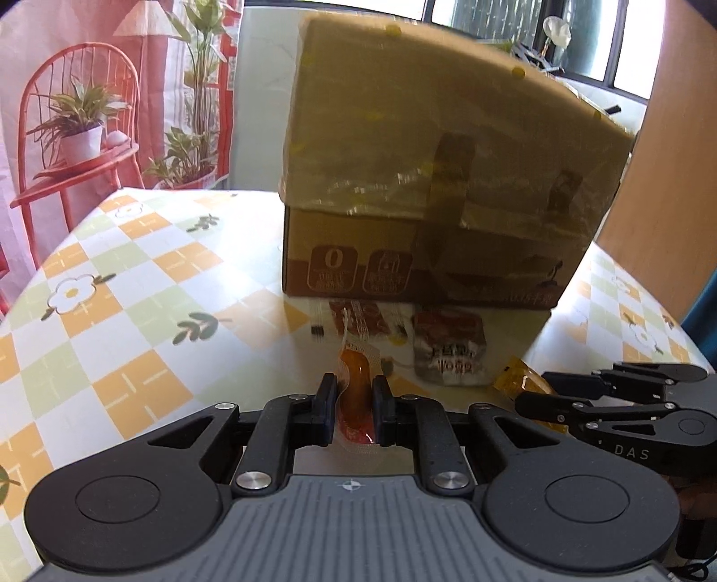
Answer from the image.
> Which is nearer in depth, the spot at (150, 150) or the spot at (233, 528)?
The spot at (233, 528).
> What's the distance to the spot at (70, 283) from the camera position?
23.7 centimetres.
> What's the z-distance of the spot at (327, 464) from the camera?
17.4 centimetres.
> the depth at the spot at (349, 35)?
15.0 centimetres.
